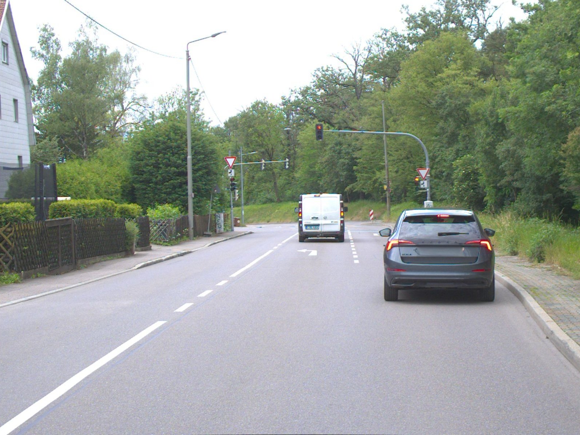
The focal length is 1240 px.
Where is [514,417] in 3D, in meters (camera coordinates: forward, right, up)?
(9.47, 1.71, -1.52)

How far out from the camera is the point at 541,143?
178 ft

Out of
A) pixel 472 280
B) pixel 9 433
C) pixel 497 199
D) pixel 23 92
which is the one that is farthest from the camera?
pixel 497 199

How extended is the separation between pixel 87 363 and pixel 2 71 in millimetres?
51429

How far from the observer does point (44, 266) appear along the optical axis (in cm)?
2776

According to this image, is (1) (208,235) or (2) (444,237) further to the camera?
(1) (208,235)

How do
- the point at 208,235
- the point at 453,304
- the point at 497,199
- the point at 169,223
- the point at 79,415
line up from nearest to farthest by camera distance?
the point at 79,415
the point at 453,304
the point at 169,223
the point at 208,235
the point at 497,199

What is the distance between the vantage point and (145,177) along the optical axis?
198 feet

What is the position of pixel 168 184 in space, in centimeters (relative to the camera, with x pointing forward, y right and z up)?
(5963, -584, 156)

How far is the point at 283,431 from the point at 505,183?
6203 centimetres

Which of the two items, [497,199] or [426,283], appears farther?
[497,199]

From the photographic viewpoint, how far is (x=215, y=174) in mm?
60307

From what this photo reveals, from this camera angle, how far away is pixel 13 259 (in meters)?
26.3

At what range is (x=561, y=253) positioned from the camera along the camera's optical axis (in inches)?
1114

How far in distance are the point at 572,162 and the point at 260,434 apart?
43305 millimetres

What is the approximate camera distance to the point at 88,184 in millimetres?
52574

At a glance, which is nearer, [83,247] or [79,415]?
[79,415]

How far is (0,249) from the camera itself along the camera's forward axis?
26.0 metres

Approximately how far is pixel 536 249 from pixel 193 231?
2363cm

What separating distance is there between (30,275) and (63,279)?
99.7 inches

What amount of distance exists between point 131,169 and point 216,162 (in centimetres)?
483

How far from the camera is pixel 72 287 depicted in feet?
85.4

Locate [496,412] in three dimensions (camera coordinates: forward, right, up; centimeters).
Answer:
(967, 160, -151)
